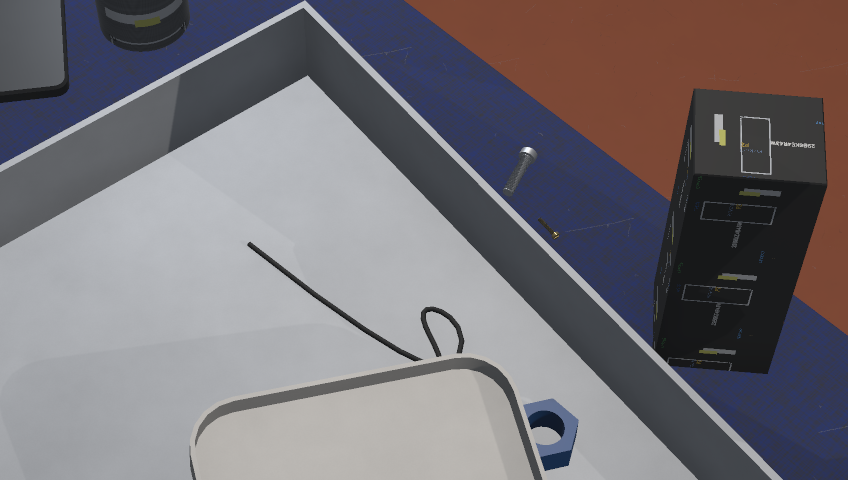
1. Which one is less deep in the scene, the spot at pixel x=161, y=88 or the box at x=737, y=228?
The box at x=737, y=228
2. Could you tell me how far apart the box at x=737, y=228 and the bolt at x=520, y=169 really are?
Roughly 0.24 m
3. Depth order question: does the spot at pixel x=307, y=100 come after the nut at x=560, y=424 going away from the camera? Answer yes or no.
Yes
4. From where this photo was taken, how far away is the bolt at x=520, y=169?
Roughly 1.26 m
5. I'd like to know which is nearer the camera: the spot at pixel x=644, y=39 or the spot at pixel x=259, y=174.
The spot at pixel x=259, y=174
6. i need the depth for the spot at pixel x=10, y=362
Roughly 1.17 m
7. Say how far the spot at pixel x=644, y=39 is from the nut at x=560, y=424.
Roughly 1.44 m
